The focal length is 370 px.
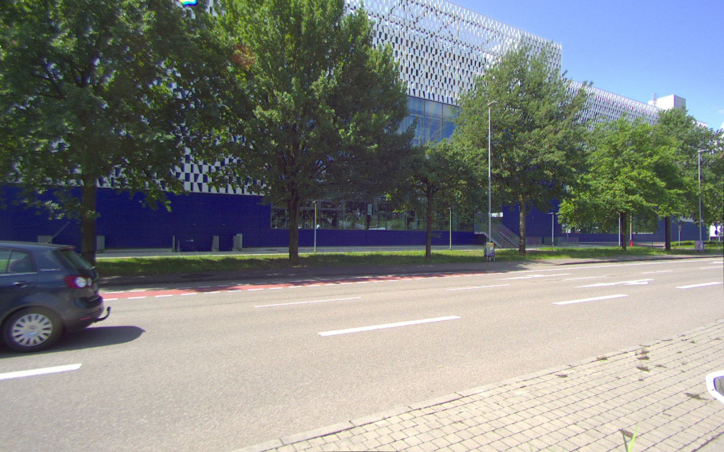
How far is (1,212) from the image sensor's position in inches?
1041

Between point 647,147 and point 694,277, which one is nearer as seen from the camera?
point 694,277

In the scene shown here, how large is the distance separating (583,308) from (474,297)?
2.43 metres

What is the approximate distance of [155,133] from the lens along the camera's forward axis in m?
13.7

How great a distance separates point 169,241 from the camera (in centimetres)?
3148

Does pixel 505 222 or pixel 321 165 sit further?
pixel 505 222

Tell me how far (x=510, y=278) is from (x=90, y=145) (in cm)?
1652

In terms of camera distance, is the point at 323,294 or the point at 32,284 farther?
the point at 323,294

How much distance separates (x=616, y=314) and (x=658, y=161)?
38.3 metres

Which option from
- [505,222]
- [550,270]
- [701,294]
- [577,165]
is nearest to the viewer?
[701,294]

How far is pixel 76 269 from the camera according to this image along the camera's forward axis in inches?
219

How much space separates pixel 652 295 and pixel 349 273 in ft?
37.3

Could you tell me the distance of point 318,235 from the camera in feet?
124

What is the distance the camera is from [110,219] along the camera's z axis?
1161 inches

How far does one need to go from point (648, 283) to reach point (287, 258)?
17.2 metres

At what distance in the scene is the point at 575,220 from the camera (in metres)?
40.6

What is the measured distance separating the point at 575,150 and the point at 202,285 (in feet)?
88.4

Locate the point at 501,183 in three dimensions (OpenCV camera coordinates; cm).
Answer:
(1085, -345, 2947)

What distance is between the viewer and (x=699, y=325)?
5316 millimetres

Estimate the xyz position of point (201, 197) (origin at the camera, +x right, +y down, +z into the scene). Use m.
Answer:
(-14.33, -2.61, 32.66)

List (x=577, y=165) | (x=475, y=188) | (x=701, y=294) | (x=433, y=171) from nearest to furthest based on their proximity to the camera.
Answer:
(x=701, y=294), (x=433, y=171), (x=475, y=188), (x=577, y=165)

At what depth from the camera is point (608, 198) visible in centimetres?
3566

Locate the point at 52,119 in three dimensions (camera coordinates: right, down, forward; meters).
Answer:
(-10.83, -3.62, 12.87)
